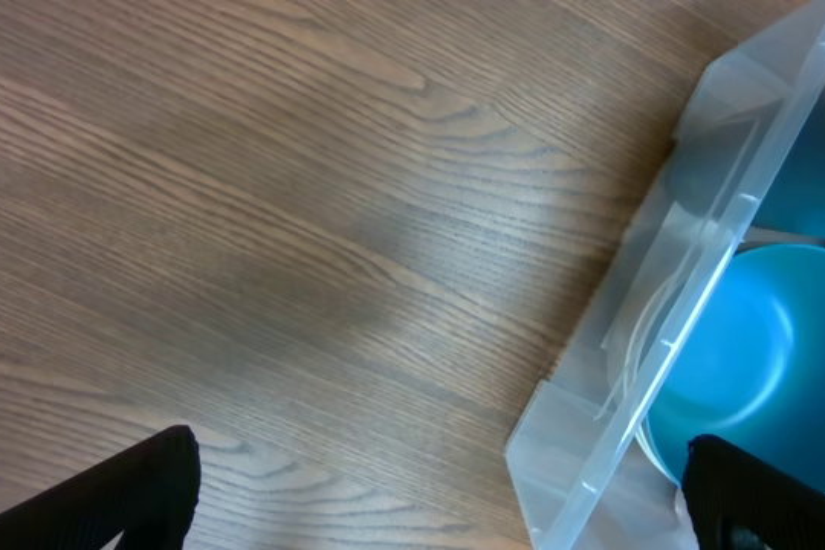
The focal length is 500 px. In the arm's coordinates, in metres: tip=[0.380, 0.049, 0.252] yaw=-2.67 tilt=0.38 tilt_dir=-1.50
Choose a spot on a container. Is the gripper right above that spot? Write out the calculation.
Container: at (595, 494)
Spot straight below the gripper: (386, 284)
Error right in the picture ≈ 0.095 m
Error up in the picture ≈ -0.087 m
Picture right, in the arm's axes = (cos(yaw), sin(yaw)) = (cos(-2.67), sin(-2.67)) = (-0.891, -0.454)
Picture up, in the arm's axes = (-sin(yaw), cos(yaw)) = (0.454, -0.891)
Move = error right * picture right + error up * picture up = 0.095 * (-0.891, -0.454) + (-0.087) * (0.454, -0.891) = (-0.124, 0.034) m
New position = tip + move = (0.380, 0.049) + (-0.124, 0.034) = (0.256, 0.083) m
Length of the move = sqrt((-0.124)^2 + 0.034^2) = 0.129 m
Lined up (within 0.02 m)? 0.129 >= 0.02, so no
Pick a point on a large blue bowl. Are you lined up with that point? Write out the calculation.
Large blue bowl: at (789, 373)
Spot straight below the gripper: (386, 284)
Error right in the picture ≈ 0.288 m
Error up in the picture ≈ -0.060 m
Picture right, in the arm's axes = (cos(yaw), sin(yaw)) = (cos(-2.67), sin(-2.67)) = (-0.891, -0.454)
Picture up, in the arm's axes = (-sin(yaw), cos(yaw)) = (0.454, -0.891)
Move = error right * picture right + error up * picture up = 0.288 * (-0.891, -0.454) + (-0.060) * (0.454, -0.891) = (-0.284, -0.077) m
New position = tip + move = (0.380, 0.049) + (-0.284, -0.077) = (0.096, -0.028) m
Length of the move = sqrt((-0.284)^2 + (-0.077)^2) = 0.294 m
Lined up (within 0.02 m)? 0.294 >= 0.02, so no
